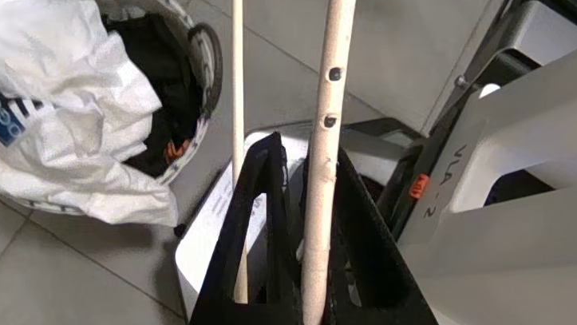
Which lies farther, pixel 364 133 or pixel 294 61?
pixel 294 61

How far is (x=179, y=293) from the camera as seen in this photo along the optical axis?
1.052 m

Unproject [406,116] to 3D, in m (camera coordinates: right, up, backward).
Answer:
(0.279, 0.109, -1.278)

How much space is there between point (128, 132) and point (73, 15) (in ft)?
0.606

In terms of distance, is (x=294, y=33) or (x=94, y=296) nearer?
(x=94, y=296)

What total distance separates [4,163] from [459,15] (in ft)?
3.801

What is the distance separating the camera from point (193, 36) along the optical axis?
0.788m

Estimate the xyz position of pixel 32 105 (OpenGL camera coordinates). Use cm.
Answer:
(-30.5, 6.8, -59.2)

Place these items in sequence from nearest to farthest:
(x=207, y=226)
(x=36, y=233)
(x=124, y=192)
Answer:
(x=124, y=192) → (x=207, y=226) → (x=36, y=233)

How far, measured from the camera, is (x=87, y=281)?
1.009 m

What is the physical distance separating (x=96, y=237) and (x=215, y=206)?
34.1 cm

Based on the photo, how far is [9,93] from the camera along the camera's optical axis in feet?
1.971

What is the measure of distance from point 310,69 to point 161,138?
0.543 metres

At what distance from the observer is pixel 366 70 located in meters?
1.279

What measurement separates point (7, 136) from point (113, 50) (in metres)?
0.205

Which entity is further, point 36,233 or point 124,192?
point 36,233

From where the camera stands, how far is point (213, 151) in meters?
1.114

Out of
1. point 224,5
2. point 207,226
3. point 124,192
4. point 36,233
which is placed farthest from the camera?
point 224,5

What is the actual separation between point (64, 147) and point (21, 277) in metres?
0.512

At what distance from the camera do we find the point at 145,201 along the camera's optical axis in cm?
71.8

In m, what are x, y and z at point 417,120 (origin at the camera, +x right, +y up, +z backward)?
(0.307, 0.100, -1.288)

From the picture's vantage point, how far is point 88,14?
744 millimetres

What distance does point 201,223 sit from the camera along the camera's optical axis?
83.1 centimetres
